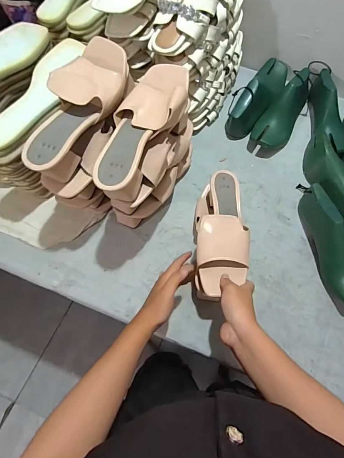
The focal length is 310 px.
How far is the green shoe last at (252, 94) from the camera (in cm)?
74.3
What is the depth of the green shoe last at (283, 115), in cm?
72.5
